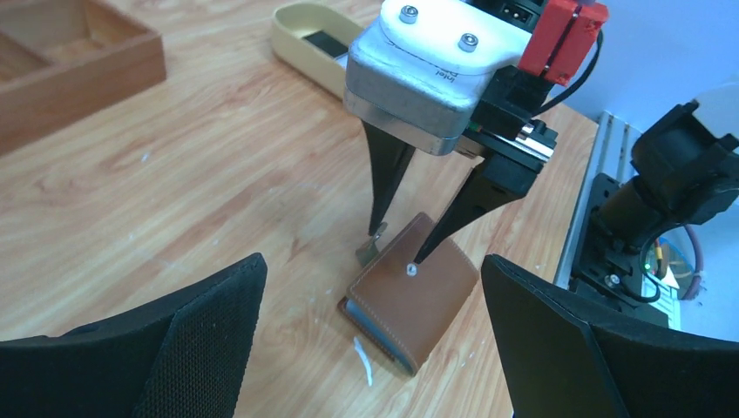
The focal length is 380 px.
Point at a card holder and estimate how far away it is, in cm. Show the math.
Location: (401, 306)
Edges: (377, 257), (448, 325)
Size in pixels = √((448 − 377)² + (325 − 257)²) = 98 px
Actual size ≈ 7.4 cm
Depth = focal length × actual size / size in pixels = 380 × 7.4 / 98 = 28.7 cm
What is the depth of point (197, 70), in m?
0.398
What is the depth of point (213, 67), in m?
0.409
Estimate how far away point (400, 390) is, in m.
0.256
